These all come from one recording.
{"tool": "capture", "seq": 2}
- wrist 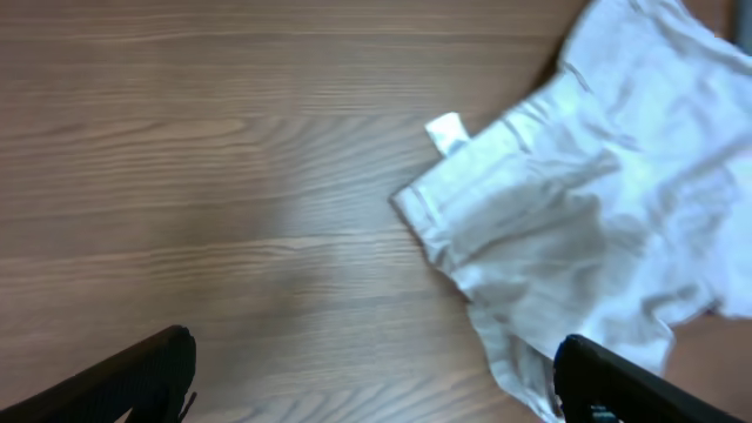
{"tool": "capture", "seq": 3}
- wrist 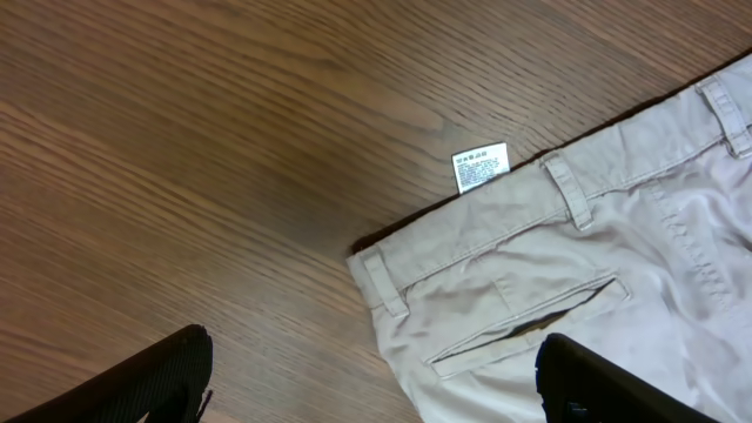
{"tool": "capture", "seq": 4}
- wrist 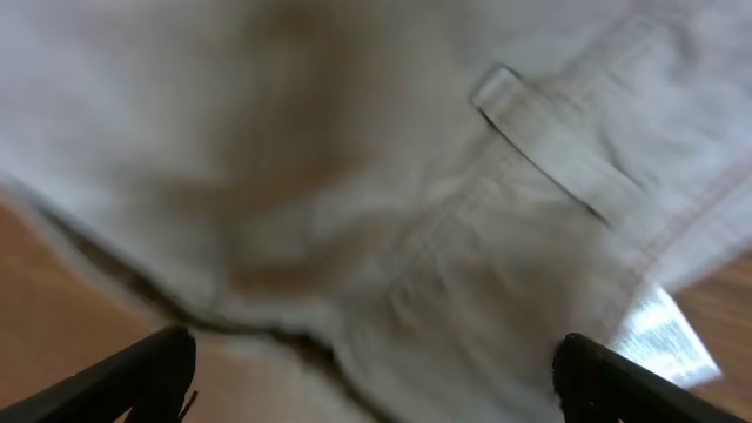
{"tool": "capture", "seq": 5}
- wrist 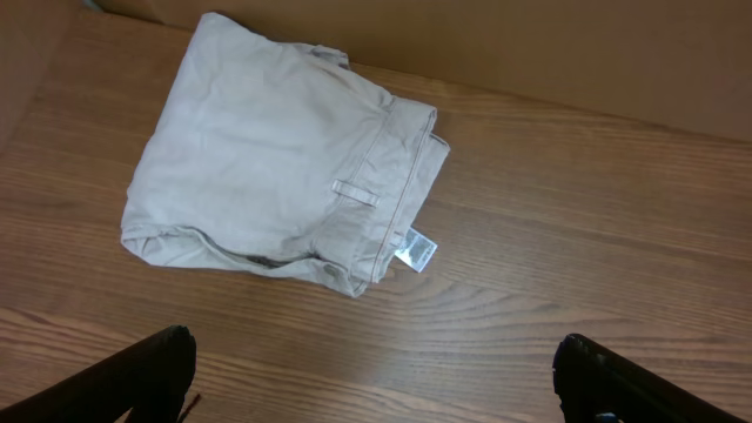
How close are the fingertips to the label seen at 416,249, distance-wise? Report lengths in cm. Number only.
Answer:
33.5
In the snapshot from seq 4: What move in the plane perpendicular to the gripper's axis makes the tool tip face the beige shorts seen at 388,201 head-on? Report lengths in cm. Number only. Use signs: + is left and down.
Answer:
[-0.5, -1.0]
